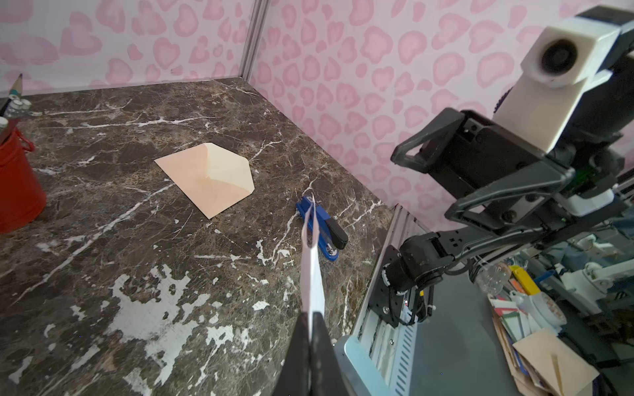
Which half of the frame is the worse place to drop a tool that must not touch the peach envelope, left or right?

left

To crop away whatever lies beyond the peach envelope, on the side opposite the blue stapler, which edge of the image would you trim, left or right?

left

With image rows numbered from the top starting at zero, is the row number of the peach envelope larger than that of the blue stapler?

no

